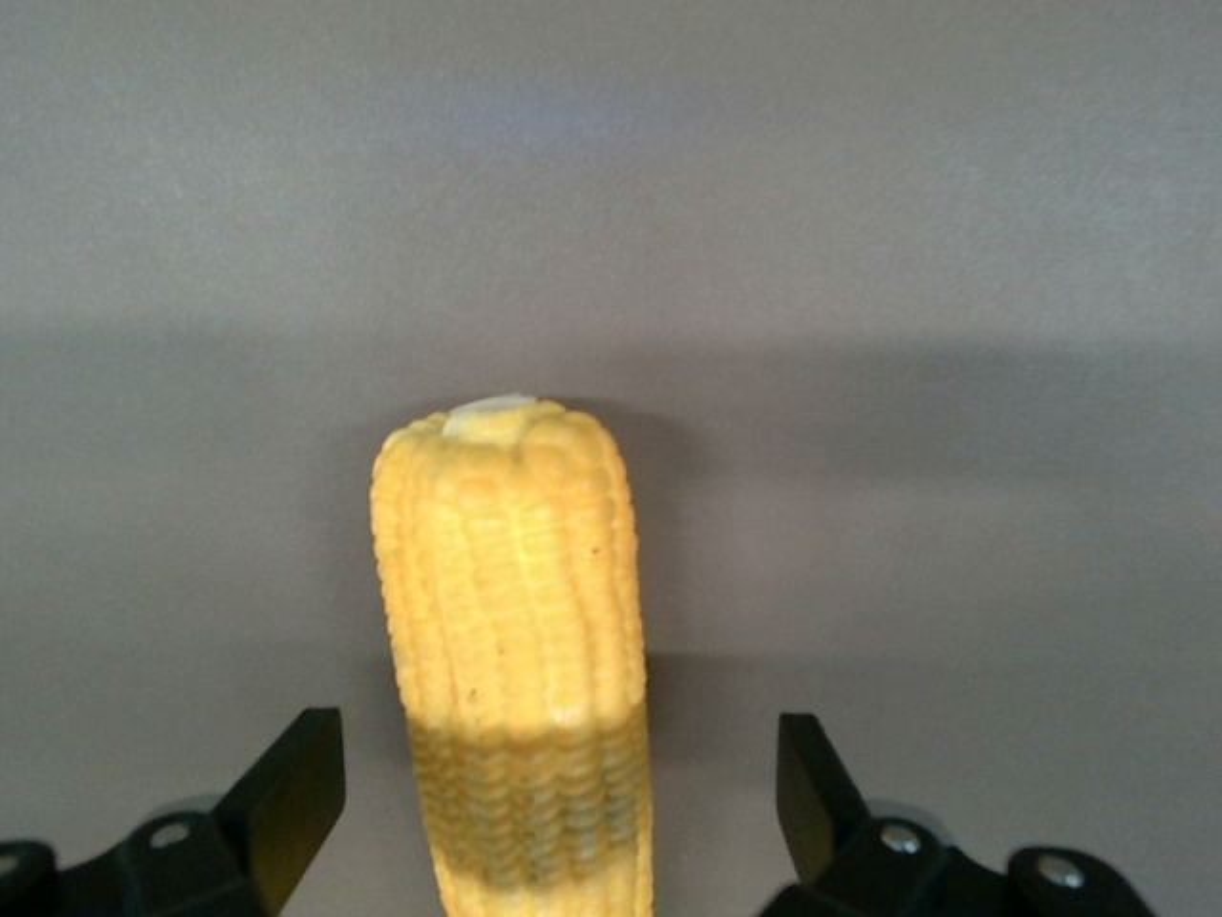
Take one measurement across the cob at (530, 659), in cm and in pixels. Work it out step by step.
True span ≈ 4.7 cm
Edges: (395, 669), (644, 651)
Span in pixels = √((644 - 395)² + (669 - 651)²) = 250 px
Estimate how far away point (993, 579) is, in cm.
16.9
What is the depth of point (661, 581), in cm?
17.2
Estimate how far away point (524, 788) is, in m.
0.134
